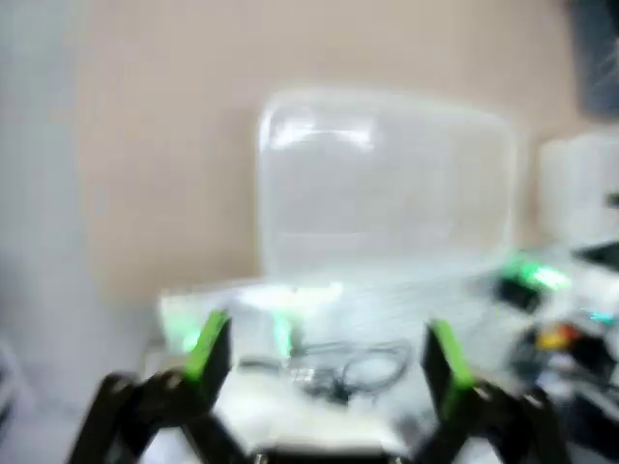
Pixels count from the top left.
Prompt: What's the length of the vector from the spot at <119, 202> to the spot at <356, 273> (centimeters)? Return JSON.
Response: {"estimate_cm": 32.4}

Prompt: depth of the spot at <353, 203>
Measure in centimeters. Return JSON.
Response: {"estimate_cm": 45.9}

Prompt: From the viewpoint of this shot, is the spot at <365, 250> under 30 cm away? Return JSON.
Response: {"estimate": false}

